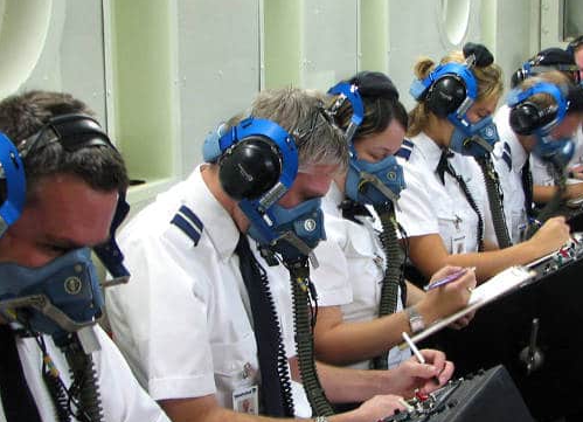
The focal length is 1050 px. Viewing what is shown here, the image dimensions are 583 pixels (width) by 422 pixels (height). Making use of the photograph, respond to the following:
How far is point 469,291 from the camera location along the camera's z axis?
9.90ft

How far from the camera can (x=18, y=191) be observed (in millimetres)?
1565

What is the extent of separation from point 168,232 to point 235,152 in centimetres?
24

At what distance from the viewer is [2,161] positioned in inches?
61.7

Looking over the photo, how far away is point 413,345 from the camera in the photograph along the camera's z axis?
8.63ft

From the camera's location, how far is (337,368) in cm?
282

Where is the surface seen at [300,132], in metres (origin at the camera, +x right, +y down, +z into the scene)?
(0.02, -0.18, 2.39)

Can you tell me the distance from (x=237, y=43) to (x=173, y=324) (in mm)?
1798

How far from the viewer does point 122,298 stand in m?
2.30

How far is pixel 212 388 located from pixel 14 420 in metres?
0.66

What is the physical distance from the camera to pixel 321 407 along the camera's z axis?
8.44 ft

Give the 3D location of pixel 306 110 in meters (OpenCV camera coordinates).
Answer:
(0.04, -0.23, 2.43)

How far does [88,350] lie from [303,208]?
2.55 ft

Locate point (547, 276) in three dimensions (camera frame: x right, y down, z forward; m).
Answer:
(0.74, 0.19, 3.01)

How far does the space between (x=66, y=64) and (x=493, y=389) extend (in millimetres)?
1531

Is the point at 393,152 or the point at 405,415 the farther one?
the point at 393,152

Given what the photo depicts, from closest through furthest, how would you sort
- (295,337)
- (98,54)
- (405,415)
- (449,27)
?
(405,415) → (295,337) → (98,54) → (449,27)

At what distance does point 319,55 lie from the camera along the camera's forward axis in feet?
14.6

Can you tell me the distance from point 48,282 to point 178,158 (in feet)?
6.34

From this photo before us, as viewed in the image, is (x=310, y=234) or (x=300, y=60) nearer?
(x=310, y=234)

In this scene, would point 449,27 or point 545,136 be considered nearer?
point 545,136

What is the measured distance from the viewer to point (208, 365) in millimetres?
2267

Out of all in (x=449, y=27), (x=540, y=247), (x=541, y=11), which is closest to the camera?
(x=540, y=247)
